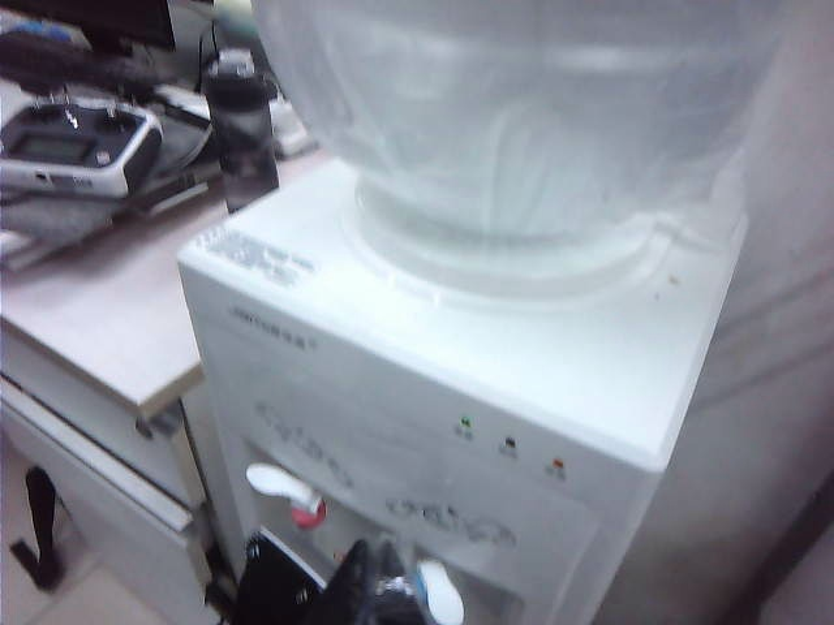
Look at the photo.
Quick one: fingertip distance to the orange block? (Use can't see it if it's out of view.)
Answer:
can't see it
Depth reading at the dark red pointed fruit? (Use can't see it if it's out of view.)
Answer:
can't see it
